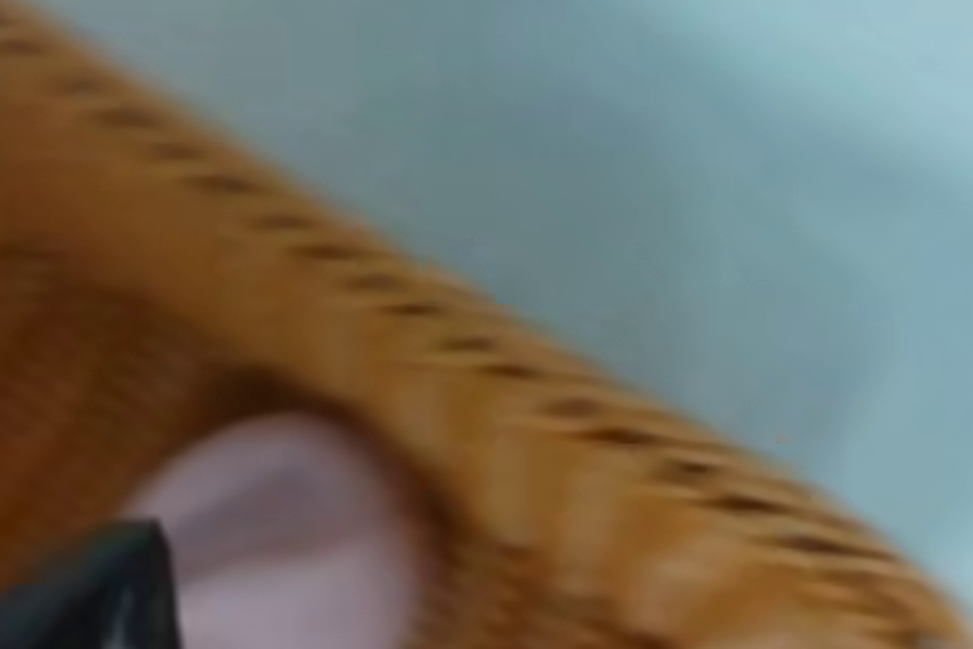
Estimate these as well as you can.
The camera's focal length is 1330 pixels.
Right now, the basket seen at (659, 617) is 198 mm from the gripper tips.
